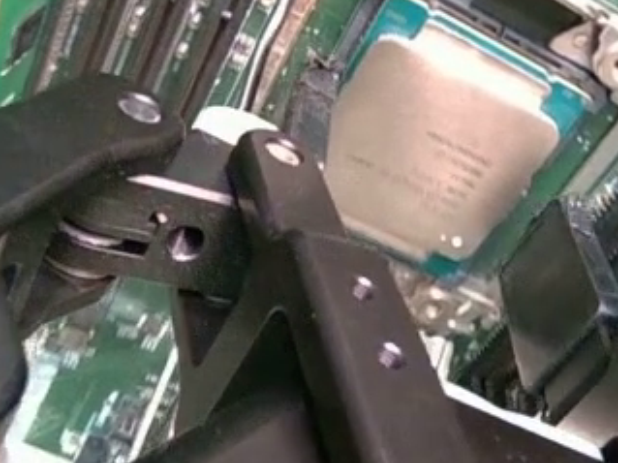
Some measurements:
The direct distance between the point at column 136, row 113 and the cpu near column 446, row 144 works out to 69 millimeters.
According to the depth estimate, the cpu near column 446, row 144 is 152 millimeters from the camera.
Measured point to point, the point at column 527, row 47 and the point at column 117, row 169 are 84 millimeters apart.
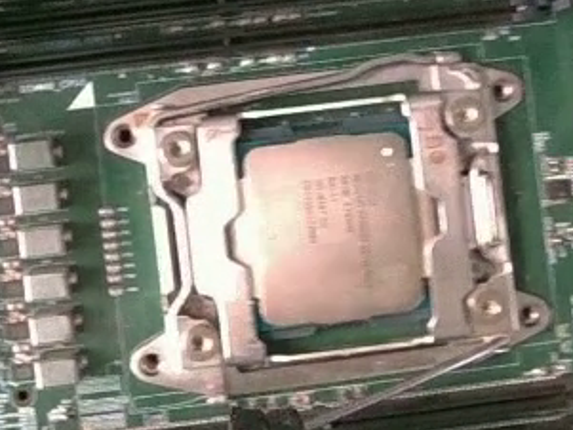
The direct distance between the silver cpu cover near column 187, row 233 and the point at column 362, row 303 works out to 44 millimeters.
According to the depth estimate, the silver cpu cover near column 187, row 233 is 178 millimeters from the camera.
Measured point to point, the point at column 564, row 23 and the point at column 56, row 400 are 156 millimeters apart.
